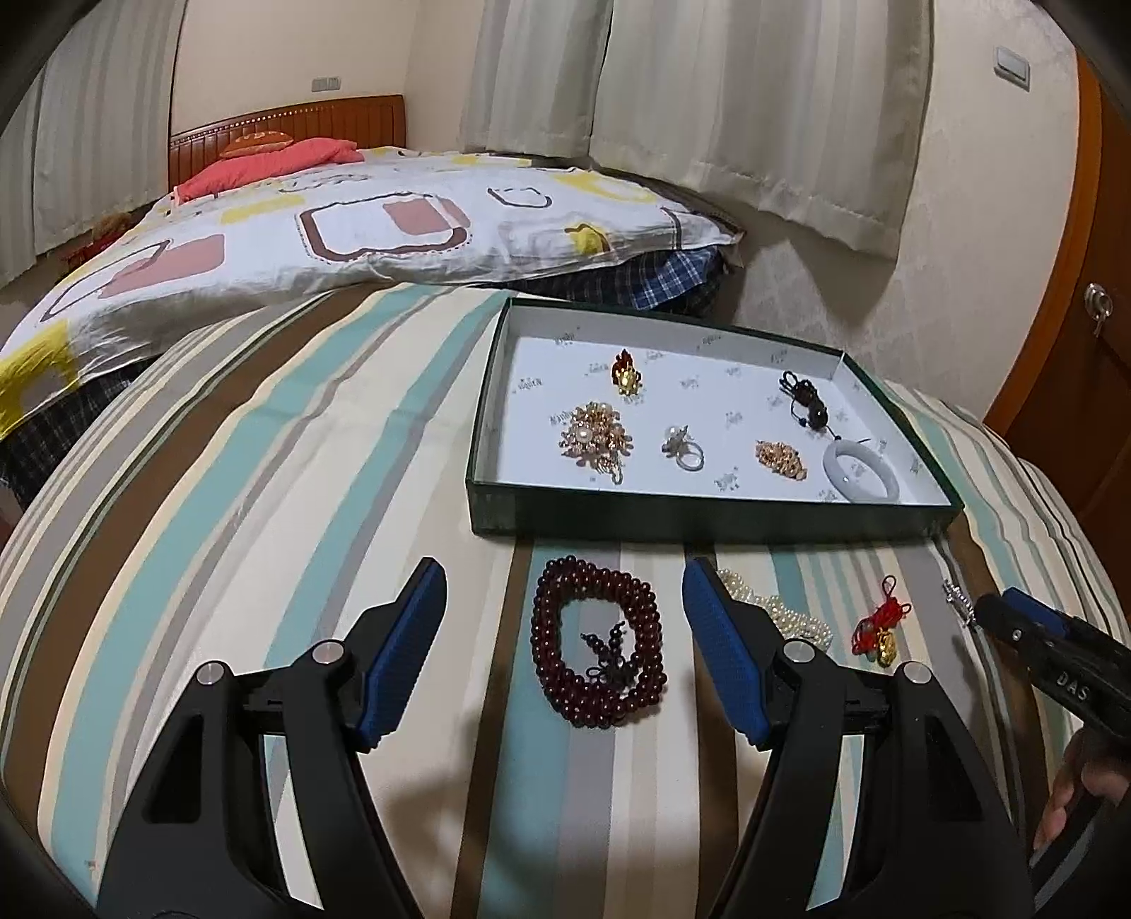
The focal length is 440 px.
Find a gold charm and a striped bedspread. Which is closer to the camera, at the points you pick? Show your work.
Gold charm: at (594, 438), depth ≈ 24.5 cm
Striped bedspread: at (276, 473), depth ≈ 20.4 cm
Compare the depths: 20.4 < 24.5
Closer to the camera: striped bedspread
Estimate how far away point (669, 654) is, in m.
0.163
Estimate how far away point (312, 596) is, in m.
0.158
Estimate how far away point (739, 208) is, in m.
0.859
